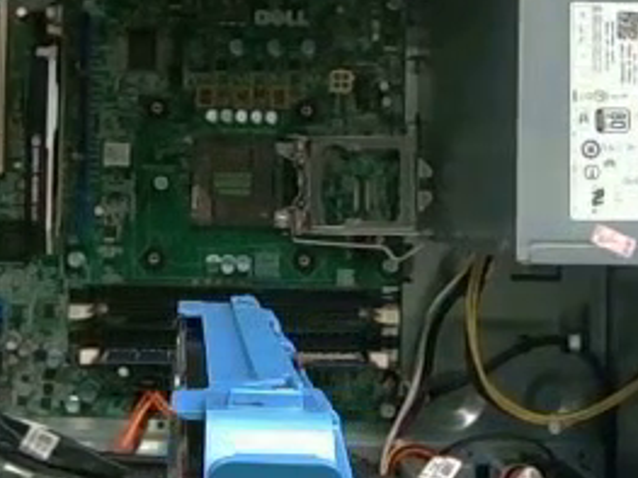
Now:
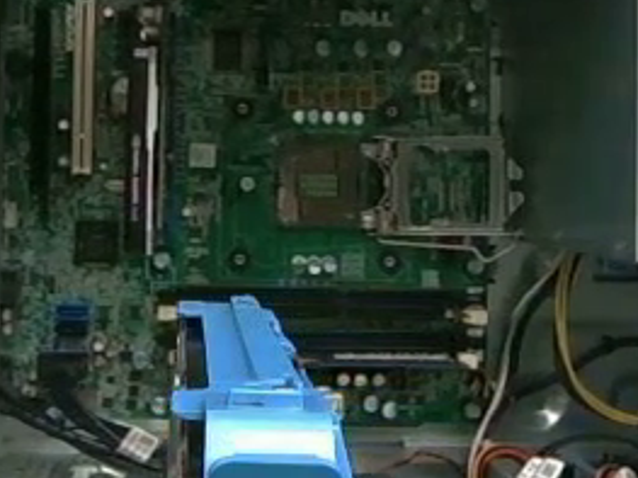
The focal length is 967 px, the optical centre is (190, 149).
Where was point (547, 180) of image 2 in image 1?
[455, 179]
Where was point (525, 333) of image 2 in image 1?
[439, 332]
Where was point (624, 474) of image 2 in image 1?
[528, 473]
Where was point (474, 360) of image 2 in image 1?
[385, 359]
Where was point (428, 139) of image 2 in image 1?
[342, 138]
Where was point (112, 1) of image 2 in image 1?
[27, 0]
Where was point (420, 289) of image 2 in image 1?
[336, 289]
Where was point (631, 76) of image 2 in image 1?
[514, 74]
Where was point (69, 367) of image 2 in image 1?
out of view
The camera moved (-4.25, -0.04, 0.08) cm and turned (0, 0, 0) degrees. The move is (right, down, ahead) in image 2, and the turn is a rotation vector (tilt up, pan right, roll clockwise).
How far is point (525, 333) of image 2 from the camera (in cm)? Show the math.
In image 1: (439, 332)
Lens distortion: small
With the camera's turn undone = (439, 332) rotated by (0, 0, 0) degrees = (439, 332)
Parallax in x = 439 - 525 = -86 px
Pixels from centre = 439 - 190 = 249 px
Depth = (focal length * move right - pixels from centre * move ahead) / parallax = (967 * (-4.25) - 249 * 0.08) / (-86) = (-4109.75 - 19.92) / (-86) = -4129.67 / (-86) = 48.0 cm
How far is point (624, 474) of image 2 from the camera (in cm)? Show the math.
In image 1: (528, 473)
Lens distortion: small
With the camera's turn undone = (528, 473) rotated by (0, 0, 0) degrees = (528, 473)
Parallax in x = 528 - 624 = -96 px
Pixels from centre = 528 - 190 = 338 px
Depth = (focal length * move right - pixels from centre * move ahead) / parallax = (967 * (-4.25) - 338 * 0.08) / (-96) = (-4109.75 - 27.04) / (-96) = -4136.79 / (-96) = 43.1 cm
